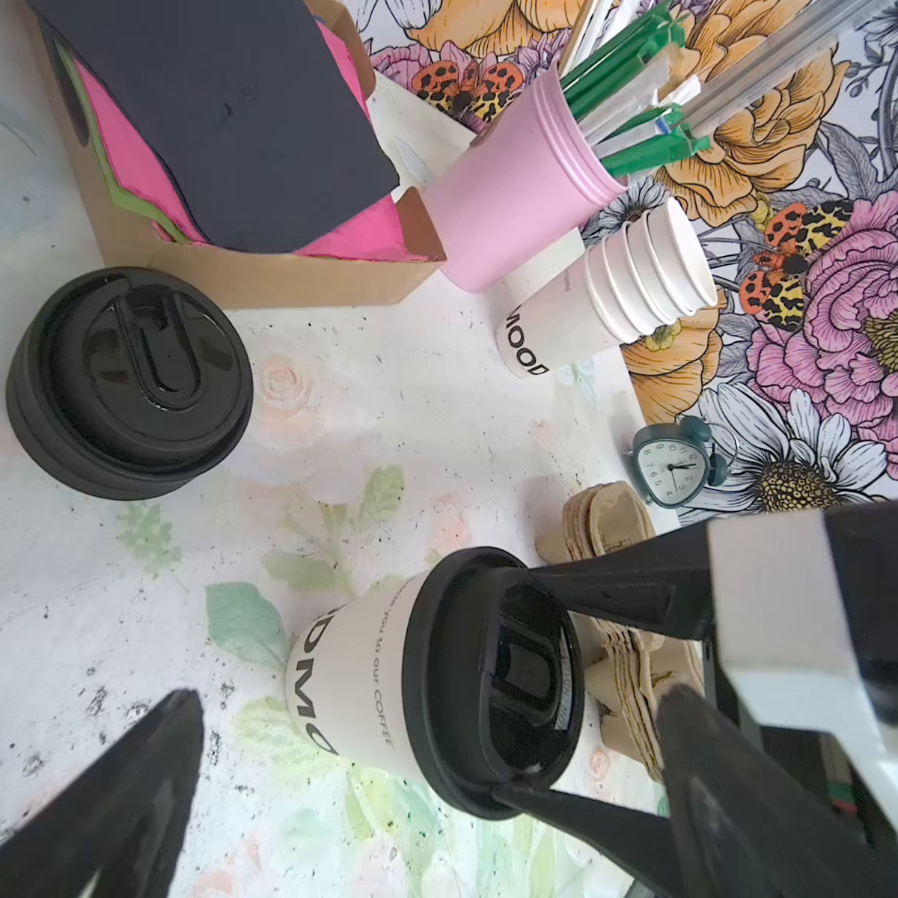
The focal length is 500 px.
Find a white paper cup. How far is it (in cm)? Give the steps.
Location: (673, 235)
Opposite edges: (660, 206), (700, 308)
Size in the image = √((700 - 660)² + (308 - 206)²) = 110 px
True size ≈ 7.9 cm
Depth = focal length × true size / size in the image = 500 × 7.9 / 110 = 35.9 cm
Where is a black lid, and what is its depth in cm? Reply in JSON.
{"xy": [129, 379], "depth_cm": 19.1}
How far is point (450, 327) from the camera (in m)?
0.430
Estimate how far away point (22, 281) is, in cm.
21.5
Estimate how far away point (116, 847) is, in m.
0.072
